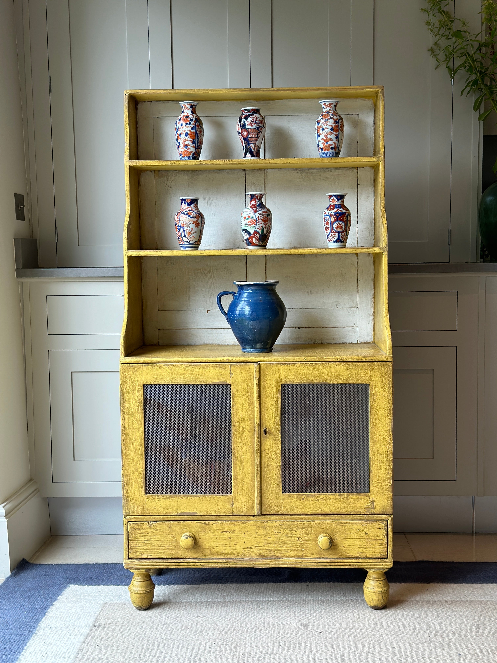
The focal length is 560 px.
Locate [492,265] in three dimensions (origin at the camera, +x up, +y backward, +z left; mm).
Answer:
(263, -2252, -979)

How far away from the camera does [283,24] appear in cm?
239

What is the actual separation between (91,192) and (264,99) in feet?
2.94

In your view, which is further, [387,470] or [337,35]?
[337,35]

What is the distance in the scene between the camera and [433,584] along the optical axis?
2016 mm

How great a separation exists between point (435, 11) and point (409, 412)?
1691mm

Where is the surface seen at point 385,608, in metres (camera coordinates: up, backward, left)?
(-0.92, -1.86, -0.45)

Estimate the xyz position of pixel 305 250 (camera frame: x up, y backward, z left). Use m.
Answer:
(0.27, -1.86, -0.19)

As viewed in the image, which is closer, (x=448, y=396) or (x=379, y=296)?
(x=379, y=296)

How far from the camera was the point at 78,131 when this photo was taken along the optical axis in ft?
8.06

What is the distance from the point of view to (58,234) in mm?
2484

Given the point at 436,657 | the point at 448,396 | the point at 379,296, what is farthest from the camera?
the point at 448,396

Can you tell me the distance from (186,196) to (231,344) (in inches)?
23.2

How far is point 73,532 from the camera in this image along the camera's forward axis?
8.00 ft

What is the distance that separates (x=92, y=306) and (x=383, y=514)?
4.51 ft

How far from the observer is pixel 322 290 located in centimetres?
215

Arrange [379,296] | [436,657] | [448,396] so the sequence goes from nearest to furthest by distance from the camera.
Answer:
[436,657], [379,296], [448,396]

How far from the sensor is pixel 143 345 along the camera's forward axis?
2166 mm

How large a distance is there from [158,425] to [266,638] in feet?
2.38

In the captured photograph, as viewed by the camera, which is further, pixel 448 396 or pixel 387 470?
pixel 448 396

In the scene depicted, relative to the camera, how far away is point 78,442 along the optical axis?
2350mm

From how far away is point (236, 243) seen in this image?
7.05 feet

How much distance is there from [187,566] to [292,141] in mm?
1543
